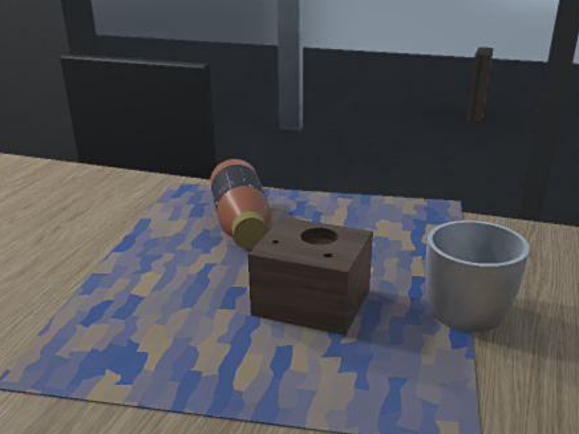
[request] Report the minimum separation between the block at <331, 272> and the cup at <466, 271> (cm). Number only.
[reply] 4
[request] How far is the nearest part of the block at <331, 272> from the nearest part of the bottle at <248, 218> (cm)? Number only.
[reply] 3
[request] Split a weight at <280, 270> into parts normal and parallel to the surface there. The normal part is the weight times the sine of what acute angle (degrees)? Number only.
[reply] 0
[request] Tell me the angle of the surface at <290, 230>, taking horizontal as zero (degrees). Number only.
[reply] 0
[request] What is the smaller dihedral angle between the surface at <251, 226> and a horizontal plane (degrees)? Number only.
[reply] 89
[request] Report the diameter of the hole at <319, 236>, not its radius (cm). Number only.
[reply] 3
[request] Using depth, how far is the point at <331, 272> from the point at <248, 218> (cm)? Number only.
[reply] 13
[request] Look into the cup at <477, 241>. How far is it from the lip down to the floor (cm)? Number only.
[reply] 6
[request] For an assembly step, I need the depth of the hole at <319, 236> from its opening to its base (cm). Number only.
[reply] 1
